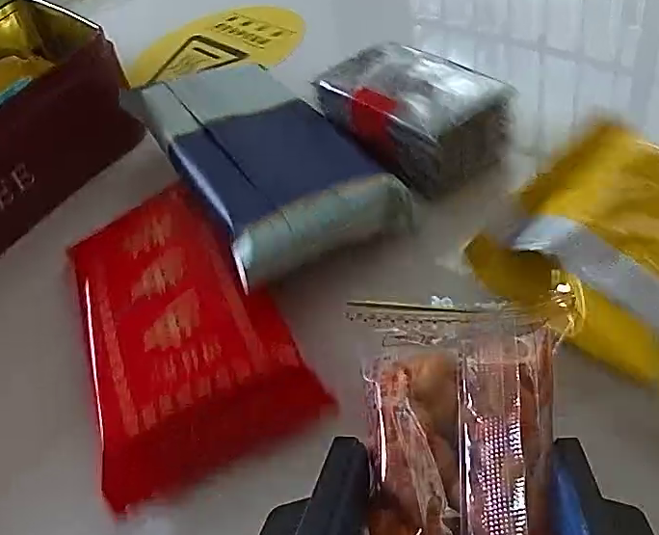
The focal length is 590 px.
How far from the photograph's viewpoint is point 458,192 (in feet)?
0.595

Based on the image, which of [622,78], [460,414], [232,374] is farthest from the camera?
[622,78]

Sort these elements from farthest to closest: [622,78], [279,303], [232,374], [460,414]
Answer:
1. [622,78]
2. [279,303]
3. [232,374]
4. [460,414]

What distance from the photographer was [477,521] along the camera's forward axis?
0.096 m

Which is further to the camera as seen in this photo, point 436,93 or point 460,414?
point 436,93

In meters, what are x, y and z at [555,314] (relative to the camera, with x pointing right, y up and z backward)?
(0.053, -0.011, -0.133)

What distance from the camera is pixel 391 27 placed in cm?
26.8

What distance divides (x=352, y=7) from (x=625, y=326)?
23.5cm

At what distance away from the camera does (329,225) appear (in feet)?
0.501

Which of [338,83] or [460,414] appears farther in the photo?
[338,83]

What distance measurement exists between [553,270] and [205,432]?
9.0 cm

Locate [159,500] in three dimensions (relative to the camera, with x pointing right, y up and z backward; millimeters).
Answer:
(-44, -56, -136)

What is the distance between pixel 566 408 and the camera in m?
0.128

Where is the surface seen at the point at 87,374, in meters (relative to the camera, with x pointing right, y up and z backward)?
(-0.075, -0.031, -0.168)

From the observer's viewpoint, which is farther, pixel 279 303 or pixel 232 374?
pixel 279 303

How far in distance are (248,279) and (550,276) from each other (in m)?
0.074

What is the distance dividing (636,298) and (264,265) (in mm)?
90

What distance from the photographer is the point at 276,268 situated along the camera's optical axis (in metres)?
0.150

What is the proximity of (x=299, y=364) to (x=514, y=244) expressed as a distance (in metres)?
0.060

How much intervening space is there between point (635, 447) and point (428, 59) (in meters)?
0.137

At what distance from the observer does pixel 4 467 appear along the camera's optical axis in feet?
0.500

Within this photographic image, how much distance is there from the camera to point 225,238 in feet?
0.523

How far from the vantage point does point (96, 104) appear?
0.714 feet
